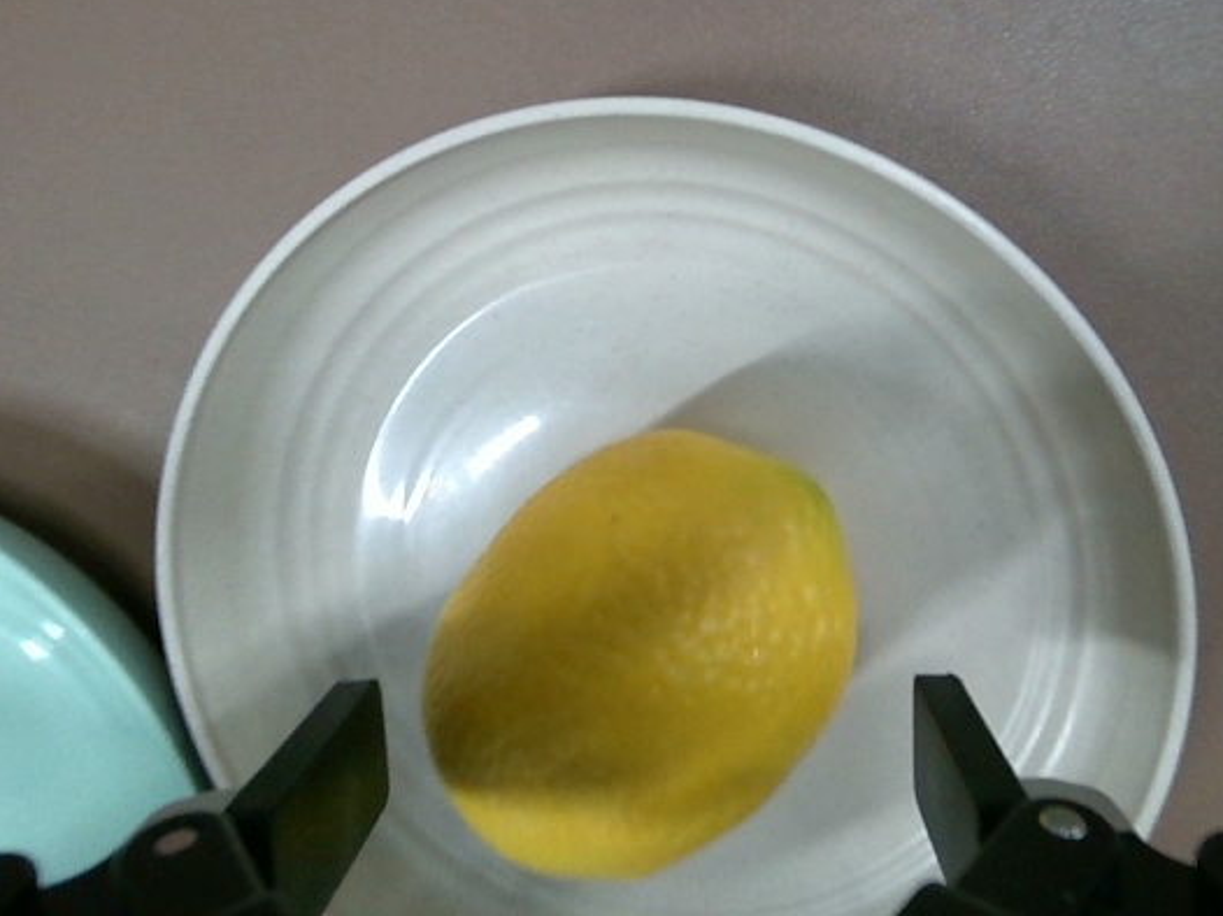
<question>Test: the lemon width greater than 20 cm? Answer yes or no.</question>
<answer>No.</answer>
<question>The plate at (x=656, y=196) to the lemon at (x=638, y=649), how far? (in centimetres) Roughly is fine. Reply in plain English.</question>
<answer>The plate and the lemon are 8 cm apart.</answer>
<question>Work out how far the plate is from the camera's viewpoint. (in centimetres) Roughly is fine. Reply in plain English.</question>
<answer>Relative to the camera, the plate sits at a depth of 16 cm.</answer>
